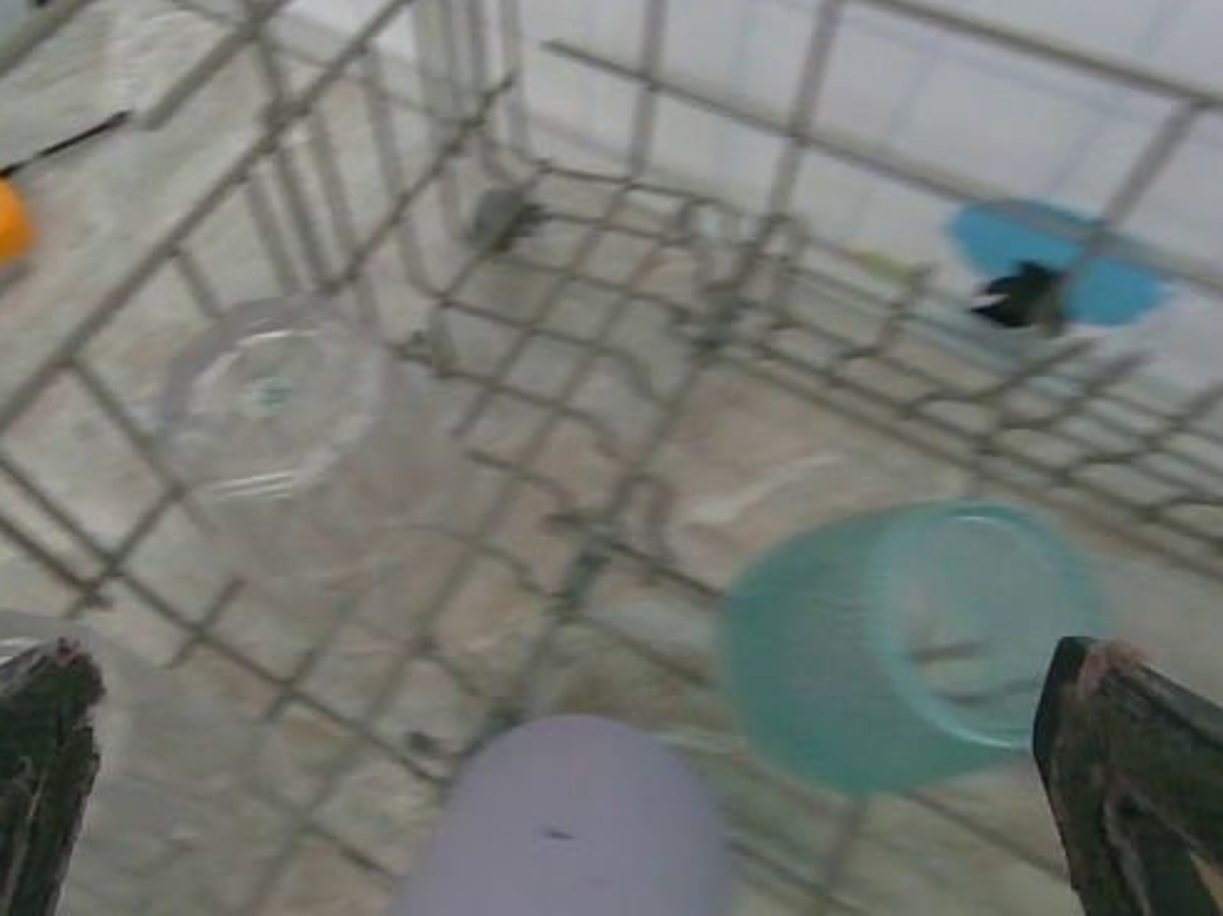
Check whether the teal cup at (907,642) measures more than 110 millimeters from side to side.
no
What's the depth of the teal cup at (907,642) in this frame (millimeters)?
212 millimeters
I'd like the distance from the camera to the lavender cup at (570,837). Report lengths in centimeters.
20.9 centimeters
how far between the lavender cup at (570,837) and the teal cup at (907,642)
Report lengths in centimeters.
8.4 centimeters
